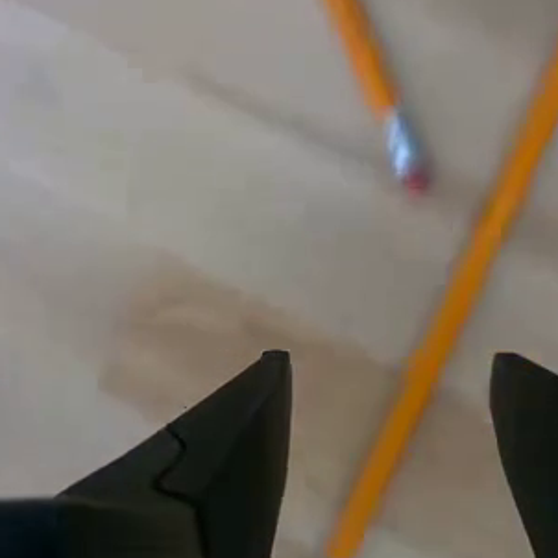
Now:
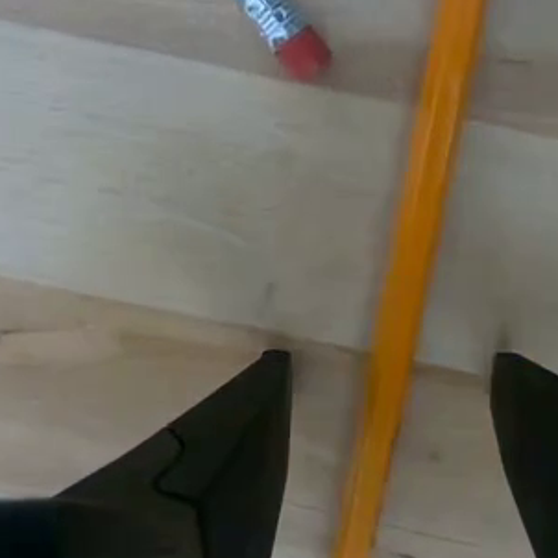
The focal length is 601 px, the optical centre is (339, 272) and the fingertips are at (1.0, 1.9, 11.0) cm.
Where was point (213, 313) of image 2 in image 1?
[310, 321]
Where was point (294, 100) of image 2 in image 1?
[401, 205]
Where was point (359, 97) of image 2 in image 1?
[440, 219]
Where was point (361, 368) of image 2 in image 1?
[394, 381]
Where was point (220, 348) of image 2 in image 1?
[307, 343]
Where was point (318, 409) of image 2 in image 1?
[354, 404]
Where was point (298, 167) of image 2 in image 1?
[394, 248]
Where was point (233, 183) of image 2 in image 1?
[349, 246]
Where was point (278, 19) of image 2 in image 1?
[406, 151]
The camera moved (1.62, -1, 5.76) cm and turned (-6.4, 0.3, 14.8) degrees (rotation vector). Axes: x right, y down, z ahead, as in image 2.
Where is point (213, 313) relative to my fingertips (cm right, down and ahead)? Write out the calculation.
Same point in image 1: (310, 321)
Lens distortion: small
With the camera's turn undone = (310, 321) rotated by (6.4, -0.3, -14.8) degrees = (312, 261)
Shift in x = 312 - 213 = 99 px
Pixels from centre = 312 - 339 = -27 px
Depth = (focal length × move right - pixels from centre × move ahead) / shift = (601 × 1.62 - (-27) × 5.76) / 99 = (973.62 - (-155.52)) / 99 = 1129.14 / 99 = 11.4 cm
Right of the camera = (x - centre x) × depth / focal length = (213 - 339) × 11.4 / 601 = -2.4 cm
Down from the camera = (y - centre y) × depth / focal length = (313 - 272) × 11.4 / 601 = 0.8 cm
Offset = (right, down, depth) - fingertips = (-2.4, 0.8, 11.4) - (1.0, 1.9, 11.0) = (-3.4, -1.1, 0.4) cm
Between the fingers? maybe
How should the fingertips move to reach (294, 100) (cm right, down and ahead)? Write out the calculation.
Same point in image 1: (401, 205)
Lens distortion: small
With the camera's turn undone = (401, 205) rotated by (6.4, -0.3, -14.8) degrees = (371, 123)
Shift in x = 371 - 294 = 77 px
Pixels from centre = 371 - 339 = 32 px
Depth = (focal length × move right - pixels from centre × move ahead) / shift = (601 × 1.62 - 32 × 5.76) / 77 = (973.62 - 184.32) / 77 = 789.3 / 77 = 10.3 cm
Right of the camera = (x - centre x) × depth / focal length = (294 - 339) × 10.3 / 601 = -0.8 cm
Down from the camera = (y - centre y) × depth / focal length = (100 - 272) × 10.3 / 601 = -2.9 cm
Offset = (right, down, depth) - fingertips = (-0.8, -2.9, 10.3) - (1.0, 1.9, 11.0) = (-1.8, -4.8, -0.7) cm
Between the fingers? no
